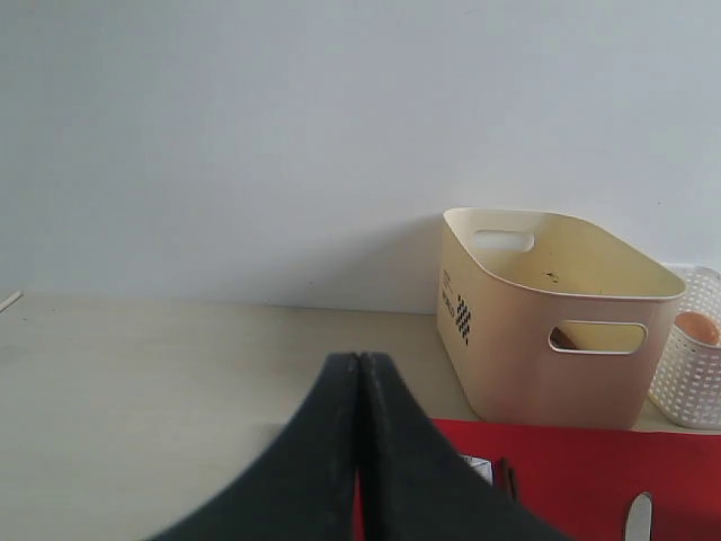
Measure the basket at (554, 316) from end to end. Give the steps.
True size ≈ 23.1 cm
Opposite edges: (437, 311), (669, 328)
Size in the image = √((669 − 437)² + (328 − 311)²) = 233 px
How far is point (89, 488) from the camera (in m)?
0.390
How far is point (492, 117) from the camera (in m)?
0.594
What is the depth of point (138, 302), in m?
0.660
